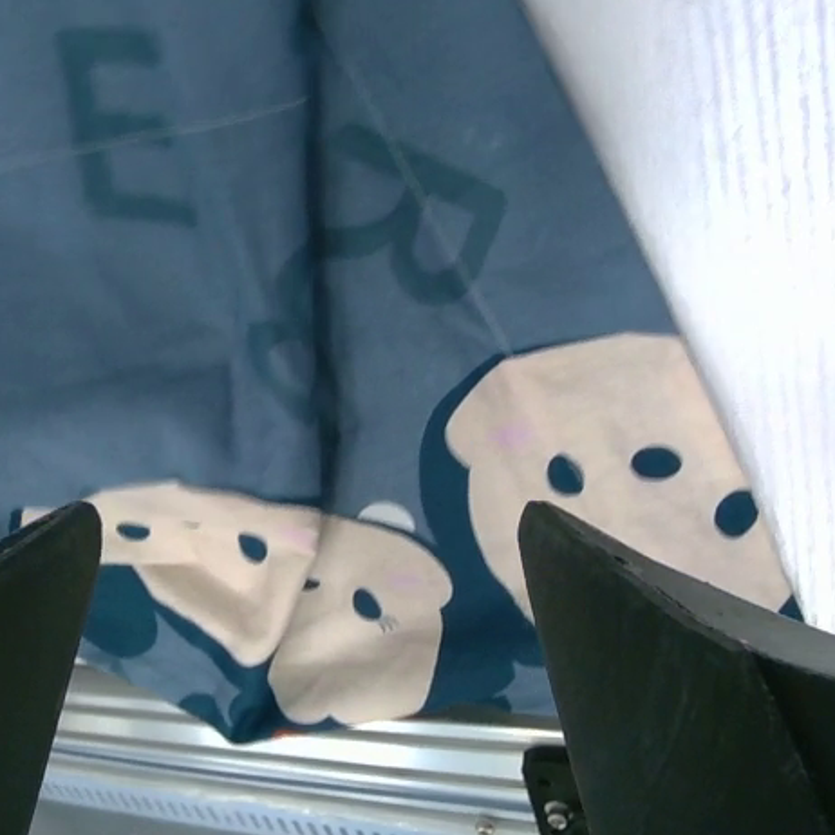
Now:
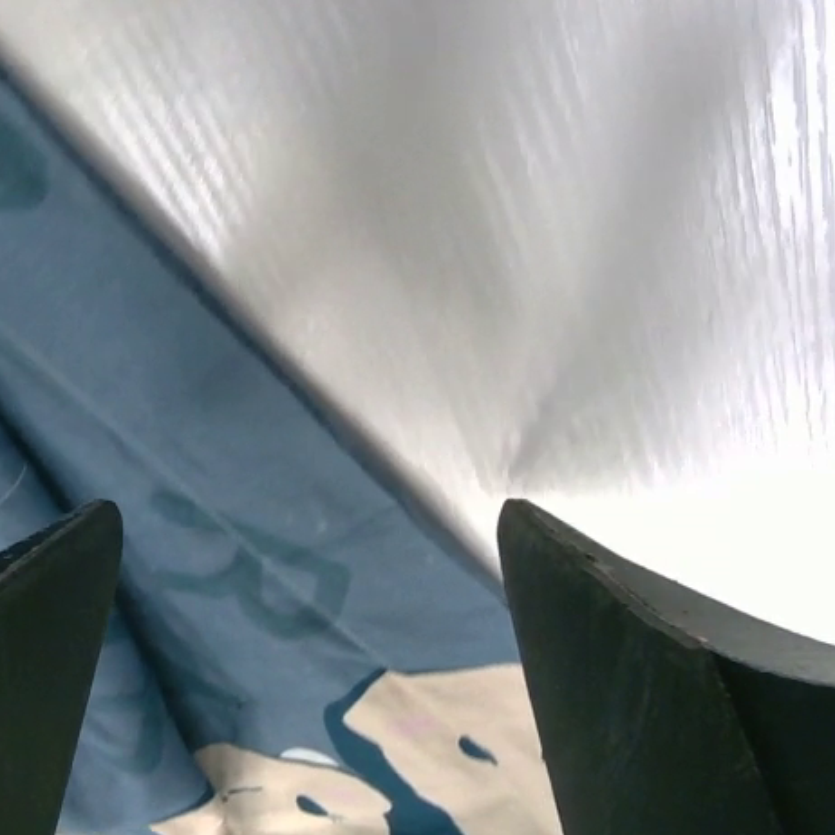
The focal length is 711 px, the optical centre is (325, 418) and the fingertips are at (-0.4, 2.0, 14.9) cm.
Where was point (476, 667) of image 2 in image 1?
[598, 333]
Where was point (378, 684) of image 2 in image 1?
[491, 375]
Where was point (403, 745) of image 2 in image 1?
[494, 467]
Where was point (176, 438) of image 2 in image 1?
[388, 51]
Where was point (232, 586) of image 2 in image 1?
[388, 235]
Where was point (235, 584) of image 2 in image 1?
[392, 233]
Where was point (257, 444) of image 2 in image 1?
[459, 51]
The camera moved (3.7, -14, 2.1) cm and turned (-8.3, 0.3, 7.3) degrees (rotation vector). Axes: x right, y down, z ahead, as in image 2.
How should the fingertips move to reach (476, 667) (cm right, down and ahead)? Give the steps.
Match in image 1: (598, 333)
Lens distortion: small
With the camera's turn undone = (598, 333) rotated by (8.3, -0.3, -7.3) degrees = (582, 191)
Disparity in y = 191 − 667 = -476 px
Pixels from centre = 191 − 418 = -227 px
Depth = (focal length × move down − pixels from centre × move ahead) ÷ disparity = (711 × (-14) − (-227) × 2.1) ÷ (-476) = (-9954 − (-476.7)) ÷ (-476) = -9477.3 ÷ (-476) = 19.9 cm
Right of the camera = (x − centre x) × depth ÷ focal length = (476 − 325) × 19.9 ÷ 711 = 4.2 cm
Down from the camera = (y − centre y) × depth ÷ focal length = (667 − 418) × 19.9 ÷ 711 = 7.0 cm
From the fingertips = (right, down, depth) − fingertips = (4.2, 7.0, 19.9) − (-0.4, 2.0, 14.9) = (4.6, 5.0, 5.0) cm
Between the fingers? no
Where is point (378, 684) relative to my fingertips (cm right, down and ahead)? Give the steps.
Match in image 1: (491, 375)
Lens distortion: small
With the camera's turn undone = (491, 375) rotated by (8.3, -0.3, -7.3) degrees = (477, 249)
Disparity in y = 249 − 684 = -435 px
Pixels from centre = 249 − 418 = -169 px
Depth = (focal length × move down − pixels from centre × move ahead) ÷ disparity = (711 × (-14) − (-169) × 2.1) ÷ (-435) = (-9954 − (-354.9)) ÷ (-435) = -9599.1 ÷ (-435) = 22.1 cm
Right of the camera = (x − centre x) × depth ÷ focal length = (378 − 325) × 22.1 ÷ 711 = 1.6 cm
Down from the camera = (y − centre y) × depth ÷ focal length = (684 − 418) × 22.1 ÷ 711 = 8.3 cm
From the fingertips = (right, down, depth) − fingertips = (1.6, 8.3, 22.1) − (-0.4, 2.0, 14.9) = (2.0, 6.3, 7.2) cm
Between the fingers? no
